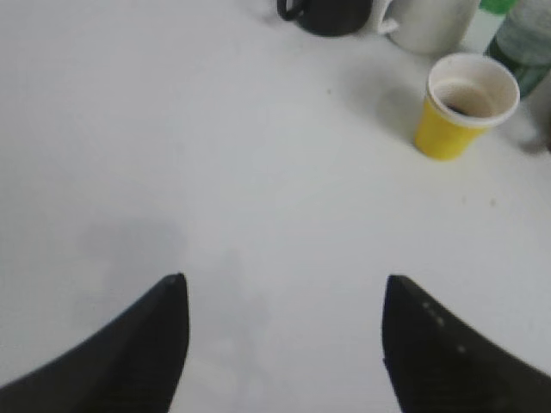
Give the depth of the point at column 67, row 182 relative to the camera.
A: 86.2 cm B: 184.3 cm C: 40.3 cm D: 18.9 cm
C: 40.3 cm
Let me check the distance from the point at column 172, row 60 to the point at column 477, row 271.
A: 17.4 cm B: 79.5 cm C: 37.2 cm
C: 37.2 cm
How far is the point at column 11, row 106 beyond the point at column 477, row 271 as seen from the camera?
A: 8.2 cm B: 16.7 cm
A: 8.2 cm
